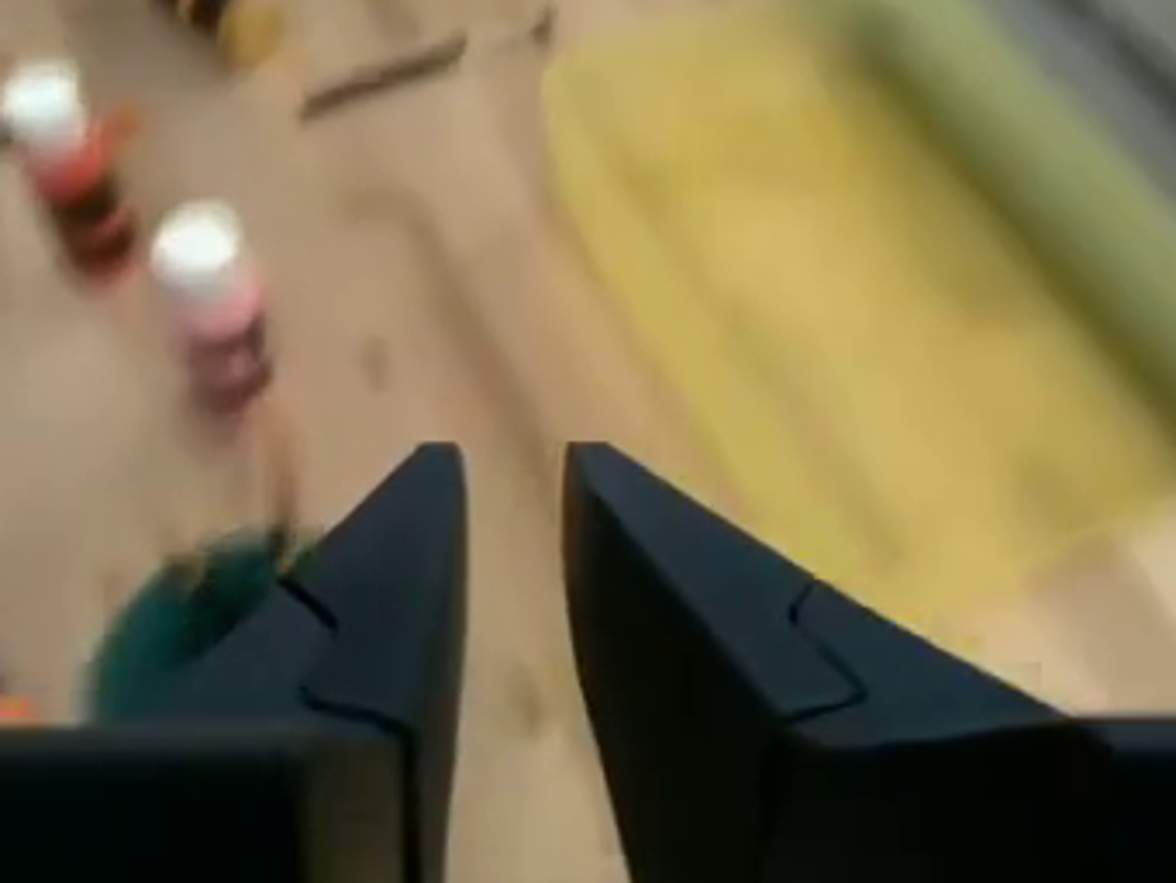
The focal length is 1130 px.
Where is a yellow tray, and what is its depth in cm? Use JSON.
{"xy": [974, 363], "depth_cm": 45.1}
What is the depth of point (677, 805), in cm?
7.3
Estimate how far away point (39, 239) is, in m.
0.485
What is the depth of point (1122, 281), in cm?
43.8
